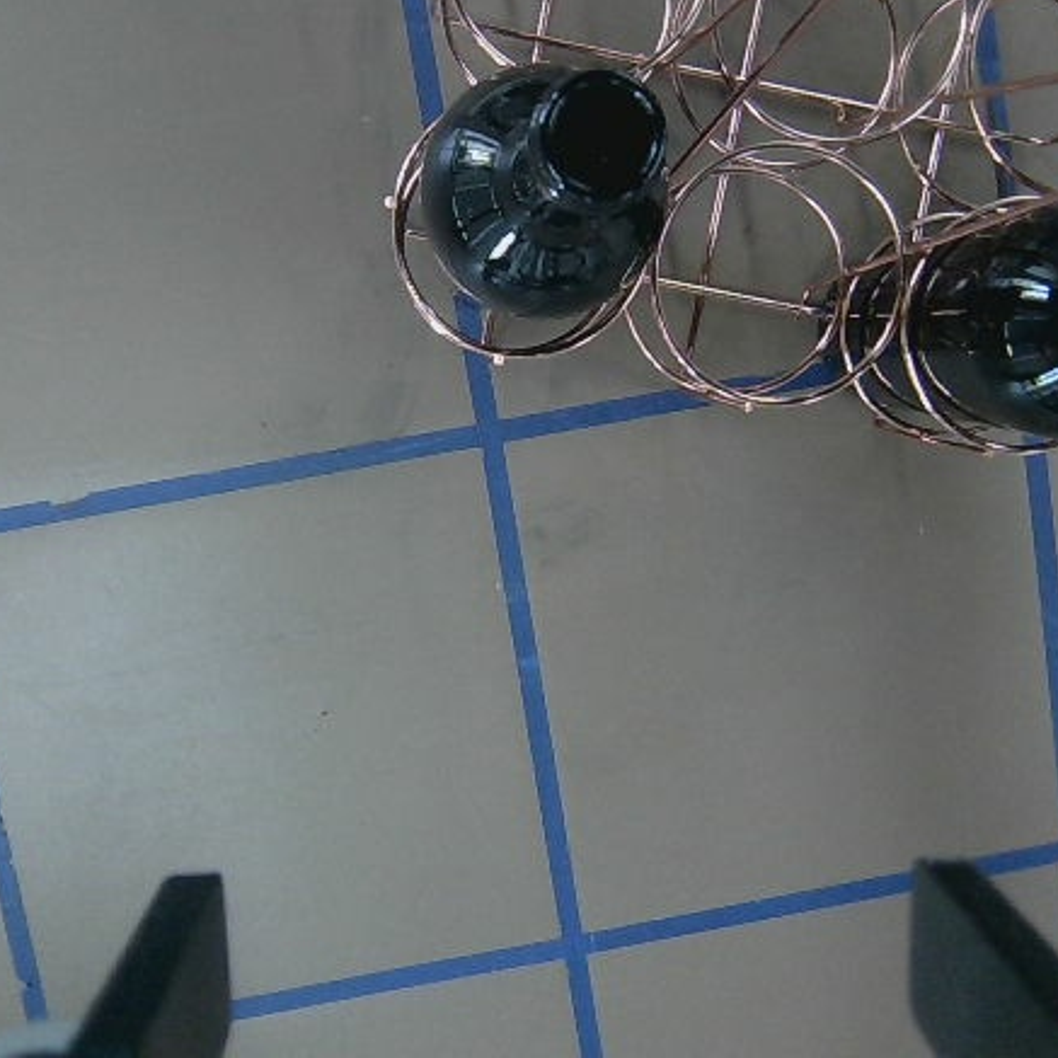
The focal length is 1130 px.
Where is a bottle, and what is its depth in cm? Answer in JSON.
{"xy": [545, 168], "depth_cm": 22.6}
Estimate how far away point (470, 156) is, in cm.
30.0
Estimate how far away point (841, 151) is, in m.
0.475
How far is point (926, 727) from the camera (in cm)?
51.1
